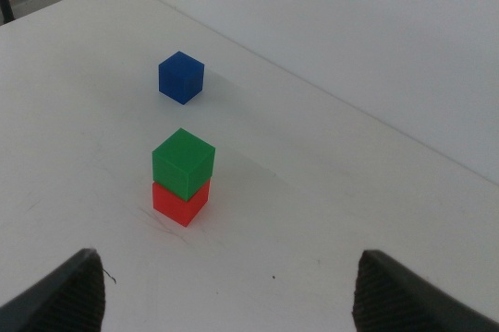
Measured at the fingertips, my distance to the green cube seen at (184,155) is 333 mm.
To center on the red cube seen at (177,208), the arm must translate left.
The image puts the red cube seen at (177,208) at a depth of 499 mm.
